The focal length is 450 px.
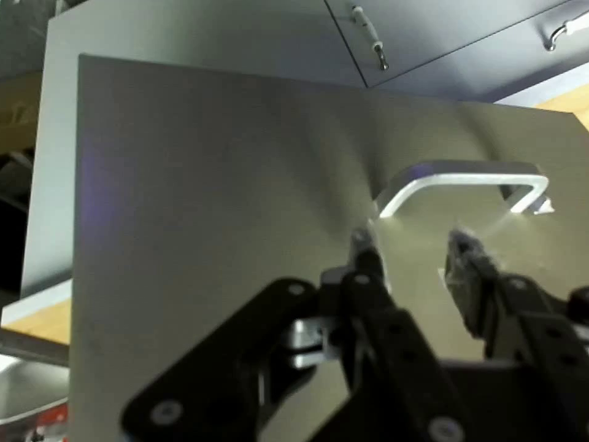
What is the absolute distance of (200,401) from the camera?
0.083 metres

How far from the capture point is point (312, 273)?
7.50 inches

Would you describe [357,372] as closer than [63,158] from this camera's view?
Yes

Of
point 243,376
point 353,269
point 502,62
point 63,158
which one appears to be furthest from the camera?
point 63,158

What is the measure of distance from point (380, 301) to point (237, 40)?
77.5 centimetres

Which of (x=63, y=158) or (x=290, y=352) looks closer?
(x=290, y=352)

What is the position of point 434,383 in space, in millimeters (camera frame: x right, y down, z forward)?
(25, 28, 77)

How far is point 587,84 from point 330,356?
0.531m

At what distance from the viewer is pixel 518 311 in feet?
0.345

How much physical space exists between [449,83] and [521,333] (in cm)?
56.4

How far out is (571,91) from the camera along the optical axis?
1.643 feet

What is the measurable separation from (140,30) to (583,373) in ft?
3.349

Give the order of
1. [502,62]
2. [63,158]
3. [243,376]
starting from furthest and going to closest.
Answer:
[63,158], [502,62], [243,376]

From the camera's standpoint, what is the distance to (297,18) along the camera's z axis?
2.503 ft

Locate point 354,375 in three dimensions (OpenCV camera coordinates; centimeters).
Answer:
(1.5, 3.8, 11.0)

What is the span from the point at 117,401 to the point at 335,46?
656mm

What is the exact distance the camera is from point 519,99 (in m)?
0.511

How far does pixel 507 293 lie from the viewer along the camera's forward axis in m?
0.118

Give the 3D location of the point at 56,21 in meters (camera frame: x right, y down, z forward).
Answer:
(-0.559, -0.469, 1.101)

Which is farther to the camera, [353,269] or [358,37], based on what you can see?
[358,37]

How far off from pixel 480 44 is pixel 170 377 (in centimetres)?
64.4

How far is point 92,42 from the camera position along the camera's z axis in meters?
0.985

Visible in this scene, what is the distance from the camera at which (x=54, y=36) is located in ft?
3.487
